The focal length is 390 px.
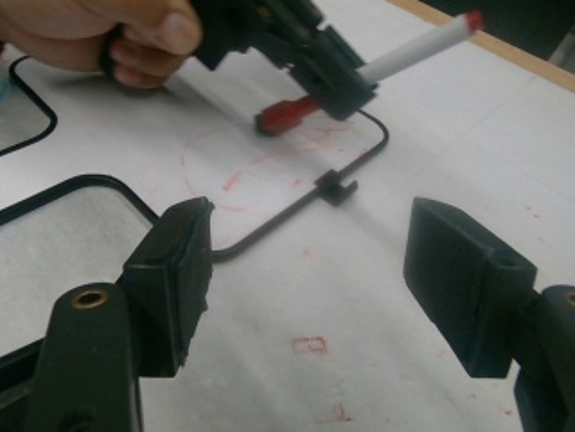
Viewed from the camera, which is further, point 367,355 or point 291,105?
point 291,105

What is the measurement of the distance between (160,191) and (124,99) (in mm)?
82

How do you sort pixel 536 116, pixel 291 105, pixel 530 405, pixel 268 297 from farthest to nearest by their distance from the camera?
pixel 536 116
pixel 291 105
pixel 268 297
pixel 530 405

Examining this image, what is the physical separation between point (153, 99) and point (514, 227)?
228mm

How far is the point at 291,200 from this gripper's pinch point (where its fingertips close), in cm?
9.2

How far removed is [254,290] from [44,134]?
0.14m

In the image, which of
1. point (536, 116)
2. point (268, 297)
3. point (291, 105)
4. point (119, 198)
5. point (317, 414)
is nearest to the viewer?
point (317, 414)

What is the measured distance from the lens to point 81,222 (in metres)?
0.18

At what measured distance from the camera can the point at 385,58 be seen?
0.18 meters

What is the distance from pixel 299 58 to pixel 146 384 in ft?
0.49

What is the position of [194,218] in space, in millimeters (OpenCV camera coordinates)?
(-21, 1, 87)

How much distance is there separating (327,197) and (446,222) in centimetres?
12.5

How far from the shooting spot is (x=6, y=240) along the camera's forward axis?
0.17 meters

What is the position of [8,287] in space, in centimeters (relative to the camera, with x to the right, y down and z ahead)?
(-11.2, 2.9, 15.3)

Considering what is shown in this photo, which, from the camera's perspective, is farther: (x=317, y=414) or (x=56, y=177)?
(x=56, y=177)

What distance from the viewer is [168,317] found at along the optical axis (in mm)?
71

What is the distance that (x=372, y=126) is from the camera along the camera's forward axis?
25.9 cm

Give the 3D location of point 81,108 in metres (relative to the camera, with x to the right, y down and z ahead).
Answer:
(-0.121, -0.063, 0.225)

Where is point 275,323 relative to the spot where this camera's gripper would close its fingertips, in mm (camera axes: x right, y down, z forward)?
(-11, 38, 50)

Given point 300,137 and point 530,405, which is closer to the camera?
point 530,405

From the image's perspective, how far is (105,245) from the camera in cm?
17.2

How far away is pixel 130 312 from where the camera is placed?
6.7 centimetres

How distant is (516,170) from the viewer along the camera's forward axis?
26.1cm

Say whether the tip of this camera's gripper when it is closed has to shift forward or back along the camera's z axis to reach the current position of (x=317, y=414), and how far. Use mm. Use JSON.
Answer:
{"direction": "forward", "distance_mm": 30}

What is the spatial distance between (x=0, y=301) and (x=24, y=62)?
0.17 meters

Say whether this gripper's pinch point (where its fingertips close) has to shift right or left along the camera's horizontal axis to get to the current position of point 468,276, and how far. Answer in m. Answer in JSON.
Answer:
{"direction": "right", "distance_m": 0.030}

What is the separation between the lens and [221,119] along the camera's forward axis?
240 mm
